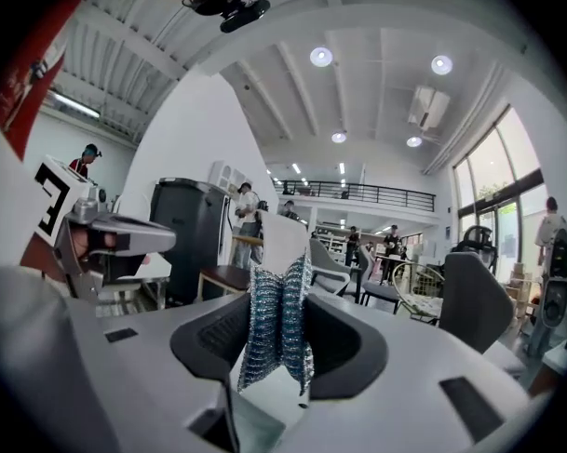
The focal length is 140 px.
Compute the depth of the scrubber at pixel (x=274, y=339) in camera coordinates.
0.08 metres.
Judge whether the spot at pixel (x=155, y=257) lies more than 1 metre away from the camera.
No.
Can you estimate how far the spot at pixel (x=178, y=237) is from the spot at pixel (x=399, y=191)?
6.45 metres.
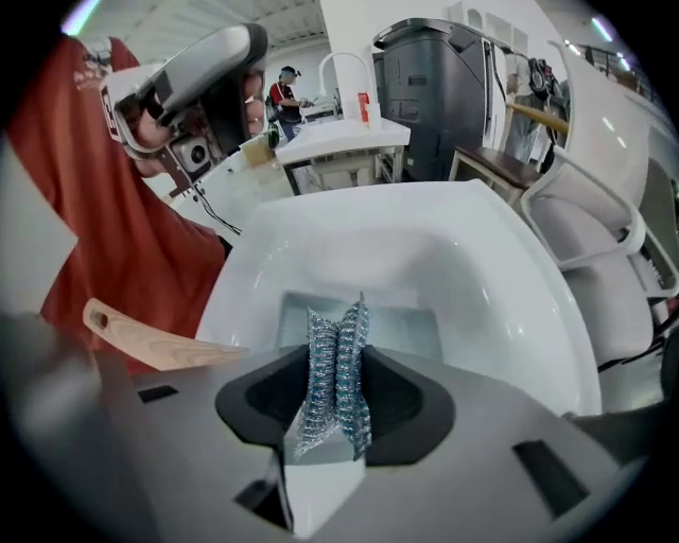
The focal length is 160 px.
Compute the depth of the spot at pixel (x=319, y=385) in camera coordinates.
0.08 metres.
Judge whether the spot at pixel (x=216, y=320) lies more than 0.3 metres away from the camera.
No.
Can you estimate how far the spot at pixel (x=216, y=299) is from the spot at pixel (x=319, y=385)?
0.17 metres.
